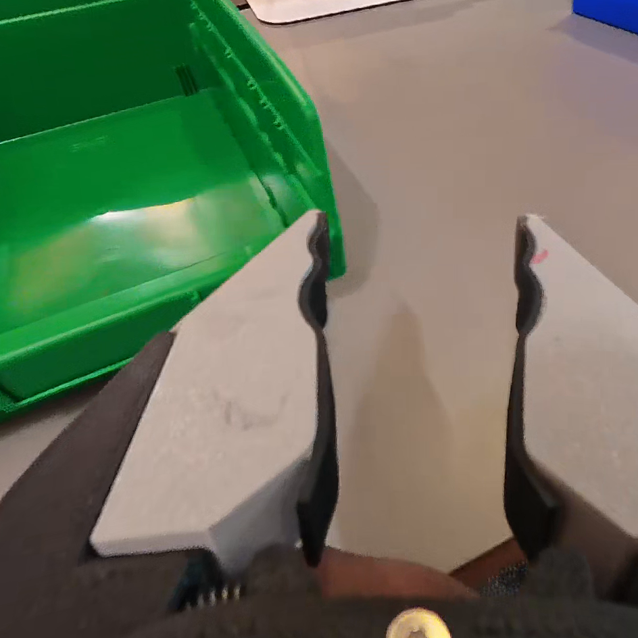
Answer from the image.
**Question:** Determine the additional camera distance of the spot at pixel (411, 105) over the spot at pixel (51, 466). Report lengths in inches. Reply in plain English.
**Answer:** Close to 12.4in.

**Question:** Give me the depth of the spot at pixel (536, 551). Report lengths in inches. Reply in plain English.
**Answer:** Roughly 3.0in.

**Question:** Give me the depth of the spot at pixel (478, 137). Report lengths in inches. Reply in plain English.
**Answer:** Close to 13.9in.

